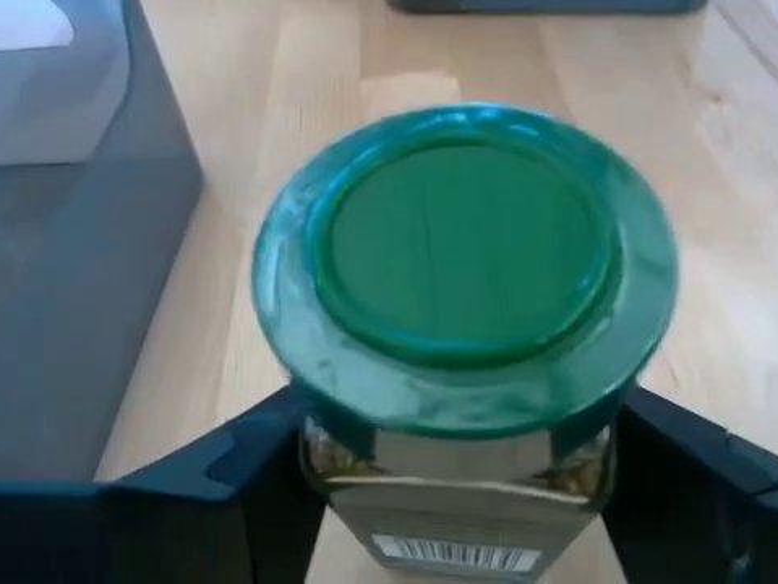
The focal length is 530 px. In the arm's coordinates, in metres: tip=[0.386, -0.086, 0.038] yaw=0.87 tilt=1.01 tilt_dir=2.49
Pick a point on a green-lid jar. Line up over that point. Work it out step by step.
Green-lid jar: pixel (465, 317)
Spot straight below the gripper: (460, 389)
Offset right in the image ≈ 0.000 m
Offset up in the image ≈ -0.020 m (measured in the arm's xy plane; from this camera angle, the point appears above the landing spot)
Image right, in the arm's axes = (cos(yaw), sin(yaw)) = (cos(0.87), sin(0.87)) = (0.645, 0.764)
Image up, in the arm's axes = (-sin(yaw), cos(yaw)) = (-0.764, 0.645)
Move = offset right × image right + offset up × image up = 0.000 × (0.645, 0.764) + (-0.020) × (-0.764, 0.645) = (0.015, -0.013) m
New position = tip + move = (0.386, -0.086) + (0.015, -0.013) = (0.401, -0.099) m
Length of the move = √(0.015² + (-0.013)²) = 0.01985 m
Lined up before the move (within 0.02 m)? 0.01985 < 0.02, so yes
